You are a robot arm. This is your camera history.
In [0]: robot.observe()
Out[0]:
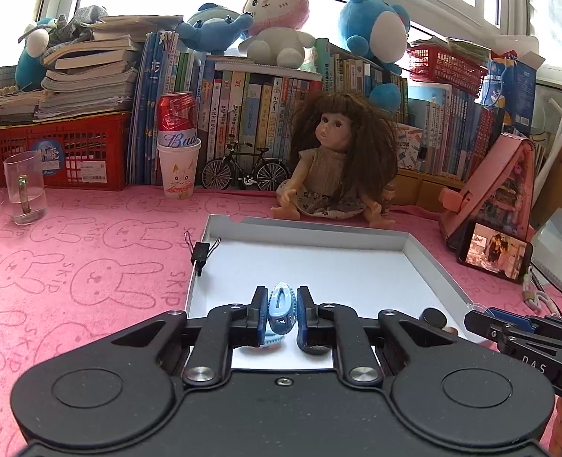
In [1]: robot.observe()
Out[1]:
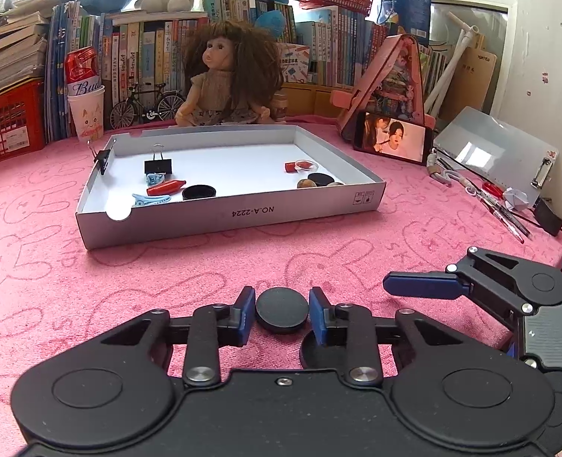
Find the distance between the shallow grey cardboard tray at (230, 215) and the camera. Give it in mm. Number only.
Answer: 230
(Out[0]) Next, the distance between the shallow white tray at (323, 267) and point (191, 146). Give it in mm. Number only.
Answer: 284
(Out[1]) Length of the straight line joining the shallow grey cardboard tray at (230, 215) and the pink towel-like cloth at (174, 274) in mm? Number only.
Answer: 70
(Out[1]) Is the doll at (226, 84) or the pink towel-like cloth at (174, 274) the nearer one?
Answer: pink towel-like cloth
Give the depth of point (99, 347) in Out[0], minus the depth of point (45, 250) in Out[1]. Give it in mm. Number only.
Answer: -121
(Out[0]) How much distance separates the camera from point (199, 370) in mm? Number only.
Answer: 61
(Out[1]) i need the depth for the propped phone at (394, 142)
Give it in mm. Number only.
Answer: 487
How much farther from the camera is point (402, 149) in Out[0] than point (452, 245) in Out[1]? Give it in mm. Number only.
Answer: 286
